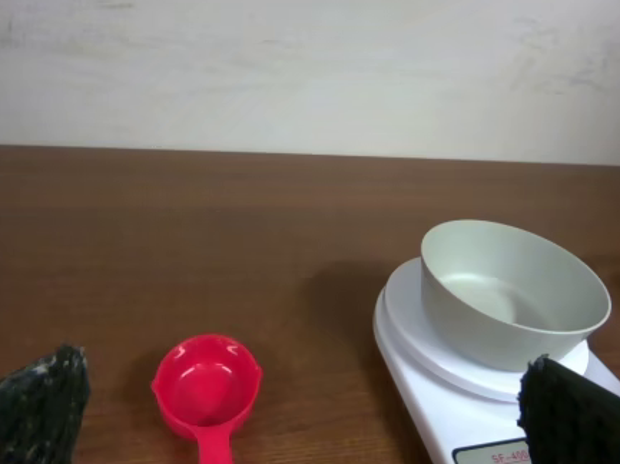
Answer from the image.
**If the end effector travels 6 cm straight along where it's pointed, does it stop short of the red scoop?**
Yes

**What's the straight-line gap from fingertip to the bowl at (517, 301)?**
That's about 29.0 cm.

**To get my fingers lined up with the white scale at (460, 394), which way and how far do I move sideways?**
It's 9.0 cm right.

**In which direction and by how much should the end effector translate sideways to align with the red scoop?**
6.4 cm left to line up with the red scoop.

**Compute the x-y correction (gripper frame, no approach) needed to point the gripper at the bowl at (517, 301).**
In the gripper's own frame, pointing the fingers straight at the bowl at (517, 301) calls for a shift of 15.0 cm right and 13.4 cm down.

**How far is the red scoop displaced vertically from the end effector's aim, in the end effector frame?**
Should be 14.0 cm down.

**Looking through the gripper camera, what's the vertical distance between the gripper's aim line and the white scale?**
You need 15.1 cm down.

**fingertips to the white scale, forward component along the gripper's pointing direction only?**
Looks like 13.6 cm.

